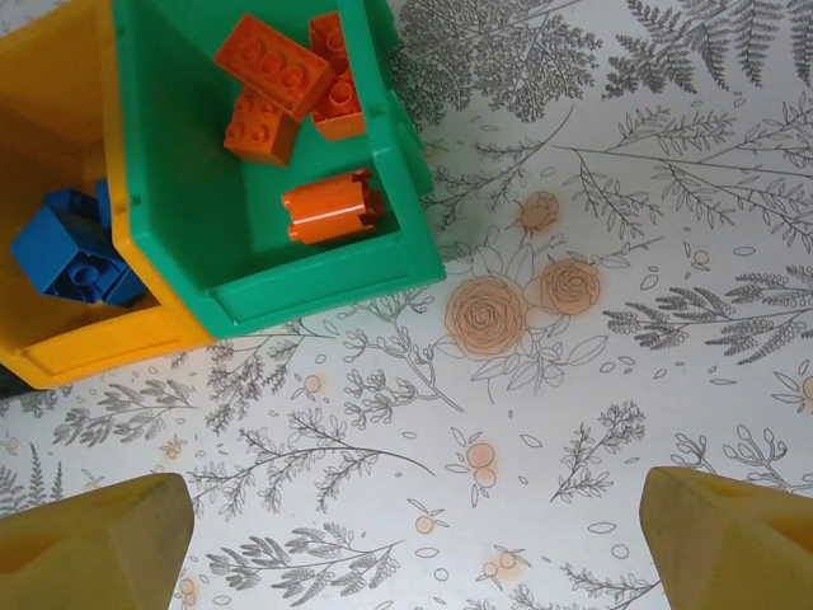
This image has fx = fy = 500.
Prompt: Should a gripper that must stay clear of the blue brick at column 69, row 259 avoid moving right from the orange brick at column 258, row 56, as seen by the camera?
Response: No.

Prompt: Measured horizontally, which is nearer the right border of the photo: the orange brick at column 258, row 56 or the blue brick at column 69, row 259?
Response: The orange brick.

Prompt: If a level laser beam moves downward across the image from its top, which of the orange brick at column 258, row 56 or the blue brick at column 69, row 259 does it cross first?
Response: The orange brick.

